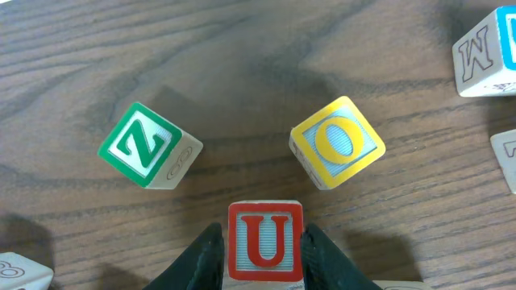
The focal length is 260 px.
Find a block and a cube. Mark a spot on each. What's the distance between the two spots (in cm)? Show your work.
Block: pixel (149, 149), depth ≈ 11.4 cm
Cube: pixel (484, 49), depth ≈ 11.8 cm
Difference in the image plane ≈ 15.7 cm
Depth difference = 11.8 − 11.4 = 0.4 cm
Total distance = √(difference in the image plane² + depth difference²) = √(15.7² + 0.4²) = 15.7 cm
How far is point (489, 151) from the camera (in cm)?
13.0
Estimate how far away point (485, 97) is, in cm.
13.5
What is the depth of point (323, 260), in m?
0.066
